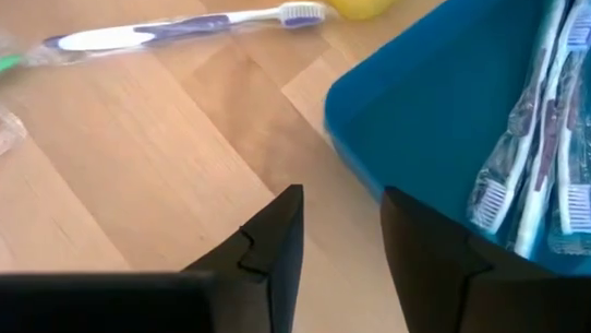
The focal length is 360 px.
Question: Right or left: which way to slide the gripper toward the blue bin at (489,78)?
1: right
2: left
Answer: 1

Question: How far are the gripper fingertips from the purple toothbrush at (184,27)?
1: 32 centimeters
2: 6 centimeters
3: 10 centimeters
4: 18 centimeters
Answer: 4

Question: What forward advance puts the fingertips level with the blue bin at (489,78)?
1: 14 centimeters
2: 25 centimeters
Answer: 1

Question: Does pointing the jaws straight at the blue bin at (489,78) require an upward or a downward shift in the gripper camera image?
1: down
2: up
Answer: 2

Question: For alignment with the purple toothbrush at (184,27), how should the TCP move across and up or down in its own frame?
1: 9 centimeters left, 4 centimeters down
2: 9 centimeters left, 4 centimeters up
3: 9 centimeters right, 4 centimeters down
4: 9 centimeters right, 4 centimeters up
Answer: 2

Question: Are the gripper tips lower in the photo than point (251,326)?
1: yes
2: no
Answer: 2

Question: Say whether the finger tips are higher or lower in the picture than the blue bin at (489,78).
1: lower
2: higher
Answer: 1

